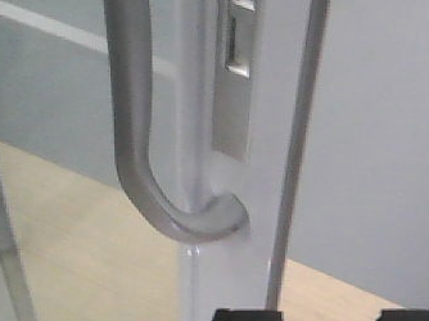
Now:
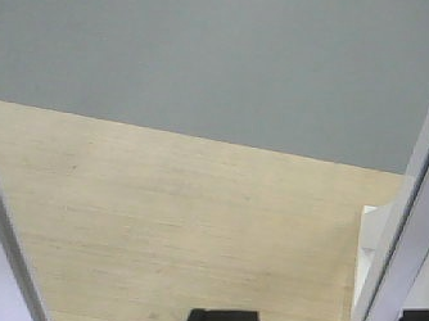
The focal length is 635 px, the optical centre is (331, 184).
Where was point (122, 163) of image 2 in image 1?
hidden
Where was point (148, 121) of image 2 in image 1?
[298, 255]
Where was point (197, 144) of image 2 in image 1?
[341, 291]
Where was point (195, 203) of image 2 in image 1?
out of view
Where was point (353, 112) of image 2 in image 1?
out of view
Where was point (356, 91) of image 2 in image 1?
out of view
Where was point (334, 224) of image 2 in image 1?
out of view
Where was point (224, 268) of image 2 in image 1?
out of view
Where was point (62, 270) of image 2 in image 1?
out of view
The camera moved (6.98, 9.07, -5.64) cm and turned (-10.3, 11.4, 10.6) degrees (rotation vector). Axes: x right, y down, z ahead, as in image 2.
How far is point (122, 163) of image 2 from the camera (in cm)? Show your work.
In image 1: hidden, so can't triangulate
Depth by eye ≈ 133.0 cm
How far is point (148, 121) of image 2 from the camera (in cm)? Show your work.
In image 1: (298, 255)
Lens distortion: small
With the camera's turn undone = (298, 255) rotated by (10.3, -11.4, -10.6) degrees = (173, 158)
Disparity in y = 158 - 121 = 37 px
Pixels from centre = 158 - 184 = -26 px
Depth = (focal length * move down - pixels from centre * move ahead) / disparity = (635 * 9.07 - (-26) * (-5.64)) / 37 = (5759.45 - 146.64) / 37 = 5612.81 / 37 = 151.7 cm
